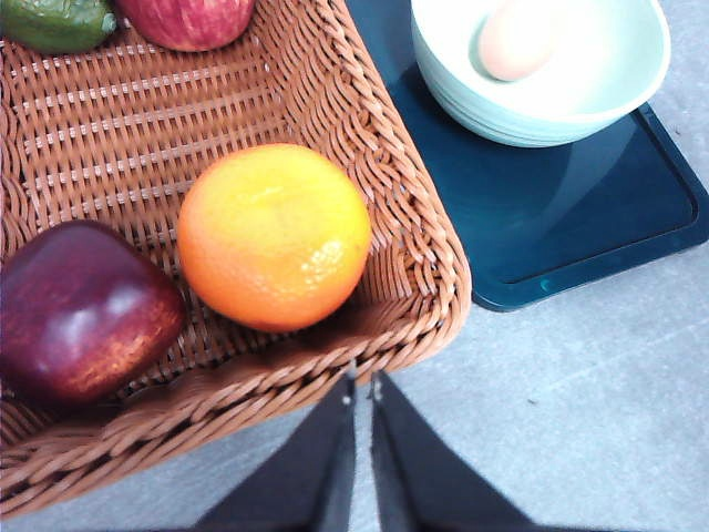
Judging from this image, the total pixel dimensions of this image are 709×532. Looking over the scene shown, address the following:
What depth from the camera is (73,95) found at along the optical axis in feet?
0.842

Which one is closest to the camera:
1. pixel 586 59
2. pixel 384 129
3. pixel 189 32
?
pixel 384 129

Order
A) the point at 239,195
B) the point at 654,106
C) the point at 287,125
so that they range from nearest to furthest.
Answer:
the point at 239,195, the point at 287,125, the point at 654,106

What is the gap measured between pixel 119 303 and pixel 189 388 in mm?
42

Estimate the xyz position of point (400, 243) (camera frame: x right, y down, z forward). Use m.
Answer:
(0.013, -0.009, 0.211)

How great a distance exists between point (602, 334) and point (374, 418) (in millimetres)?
200

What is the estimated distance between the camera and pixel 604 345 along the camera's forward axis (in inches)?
10.27

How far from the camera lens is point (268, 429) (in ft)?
0.723

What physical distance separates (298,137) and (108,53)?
11.3cm

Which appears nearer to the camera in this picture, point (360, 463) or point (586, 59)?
point (360, 463)

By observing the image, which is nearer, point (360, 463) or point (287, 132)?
point (360, 463)

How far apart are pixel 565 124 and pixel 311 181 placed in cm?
12.8

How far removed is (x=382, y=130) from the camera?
217 mm

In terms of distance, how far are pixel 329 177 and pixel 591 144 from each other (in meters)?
0.192

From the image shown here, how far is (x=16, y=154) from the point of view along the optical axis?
237 millimetres

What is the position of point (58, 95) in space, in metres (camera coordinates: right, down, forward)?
(-0.158, -0.086, 0.257)

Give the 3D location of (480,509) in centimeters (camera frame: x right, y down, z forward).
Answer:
(1.6, 3.5, 7.2)

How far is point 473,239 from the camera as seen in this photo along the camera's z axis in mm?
270

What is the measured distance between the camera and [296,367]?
0.565ft

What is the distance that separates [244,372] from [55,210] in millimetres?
129

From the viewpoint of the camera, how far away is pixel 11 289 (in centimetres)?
16.3

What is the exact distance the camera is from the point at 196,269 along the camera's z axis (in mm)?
186

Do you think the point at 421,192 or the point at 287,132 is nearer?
the point at 421,192
